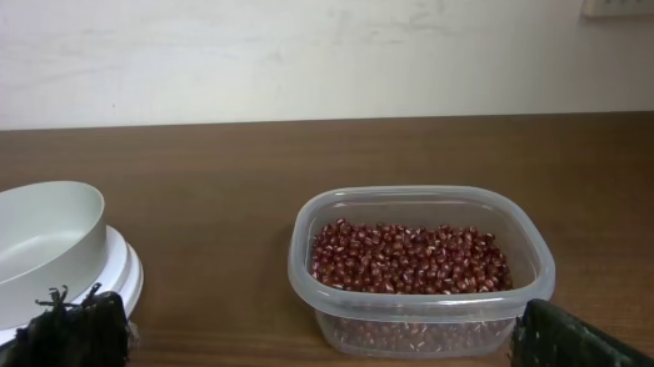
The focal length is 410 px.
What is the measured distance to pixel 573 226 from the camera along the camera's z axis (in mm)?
384

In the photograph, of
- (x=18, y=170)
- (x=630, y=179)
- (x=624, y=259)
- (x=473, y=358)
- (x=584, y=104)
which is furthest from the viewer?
(x=584, y=104)

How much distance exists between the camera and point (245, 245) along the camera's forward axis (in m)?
0.38

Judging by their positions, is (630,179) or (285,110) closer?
(630,179)

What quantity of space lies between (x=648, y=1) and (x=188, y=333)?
0.65 metres

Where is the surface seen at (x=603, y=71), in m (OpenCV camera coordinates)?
(0.395, -0.160, 0.570)

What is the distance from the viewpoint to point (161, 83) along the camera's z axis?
602mm

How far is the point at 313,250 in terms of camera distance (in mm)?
288

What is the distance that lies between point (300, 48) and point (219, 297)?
37.5 centimetres

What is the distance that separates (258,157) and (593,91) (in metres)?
0.49

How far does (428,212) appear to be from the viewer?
0.32m

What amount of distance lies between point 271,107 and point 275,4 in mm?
150

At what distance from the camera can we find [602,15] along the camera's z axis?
522 millimetres

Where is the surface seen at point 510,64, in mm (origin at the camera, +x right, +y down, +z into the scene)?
(262, -171, 571)

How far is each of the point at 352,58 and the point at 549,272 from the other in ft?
1.38

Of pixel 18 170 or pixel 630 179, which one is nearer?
pixel 630 179

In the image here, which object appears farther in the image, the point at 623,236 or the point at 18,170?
the point at 18,170

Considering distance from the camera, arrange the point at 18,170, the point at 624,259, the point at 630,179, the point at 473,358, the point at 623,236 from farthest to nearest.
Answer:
1. the point at 18,170
2. the point at 630,179
3. the point at 623,236
4. the point at 624,259
5. the point at 473,358

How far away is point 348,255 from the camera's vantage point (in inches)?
11.28

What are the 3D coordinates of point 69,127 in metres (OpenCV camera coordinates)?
(-0.413, -0.089, 0.643)

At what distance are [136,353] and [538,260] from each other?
274mm

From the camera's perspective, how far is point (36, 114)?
636 millimetres

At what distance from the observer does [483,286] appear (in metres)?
0.27
